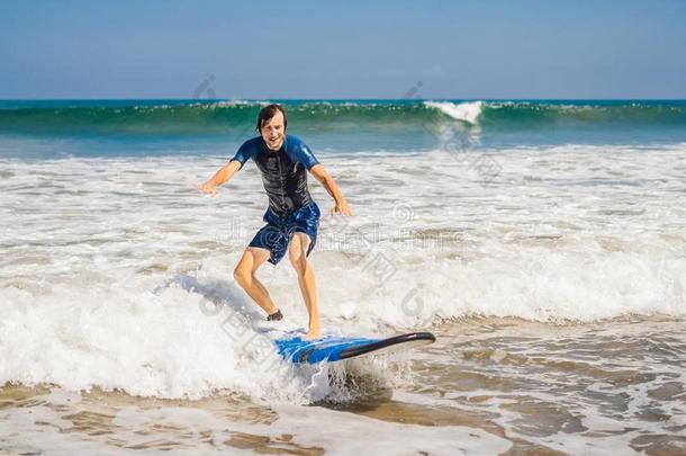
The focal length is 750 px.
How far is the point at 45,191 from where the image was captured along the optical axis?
1170 cm

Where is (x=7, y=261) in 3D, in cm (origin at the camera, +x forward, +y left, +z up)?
(744, 334, -34)

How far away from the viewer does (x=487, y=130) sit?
33.3m

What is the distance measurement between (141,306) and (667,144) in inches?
883

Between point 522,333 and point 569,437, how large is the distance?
2316mm

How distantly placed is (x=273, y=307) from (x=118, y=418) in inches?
65.3

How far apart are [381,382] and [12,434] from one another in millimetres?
2224

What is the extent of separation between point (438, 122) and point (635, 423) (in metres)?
33.4

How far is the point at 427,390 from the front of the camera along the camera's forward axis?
4902mm

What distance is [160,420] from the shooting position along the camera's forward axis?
4.37 metres

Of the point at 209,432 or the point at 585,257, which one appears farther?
the point at 585,257

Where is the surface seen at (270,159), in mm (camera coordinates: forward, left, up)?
(5410, 525, 496)

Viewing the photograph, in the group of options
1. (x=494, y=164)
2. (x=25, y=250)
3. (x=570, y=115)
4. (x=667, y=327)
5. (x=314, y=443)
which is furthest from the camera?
(x=570, y=115)

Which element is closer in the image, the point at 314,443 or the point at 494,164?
the point at 314,443

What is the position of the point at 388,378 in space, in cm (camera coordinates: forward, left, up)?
(496, -30, -100)

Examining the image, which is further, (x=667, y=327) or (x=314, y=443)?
(x=667, y=327)

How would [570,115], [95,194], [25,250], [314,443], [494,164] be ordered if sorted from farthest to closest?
[570,115], [494,164], [95,194], [25,250], [314,443]

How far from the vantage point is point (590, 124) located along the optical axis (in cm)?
3825

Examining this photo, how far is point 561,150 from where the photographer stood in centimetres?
2180

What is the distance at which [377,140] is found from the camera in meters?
25.5

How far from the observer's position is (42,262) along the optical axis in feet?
24.2

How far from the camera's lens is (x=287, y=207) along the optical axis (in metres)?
5.53

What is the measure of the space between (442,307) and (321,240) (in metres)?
2.25
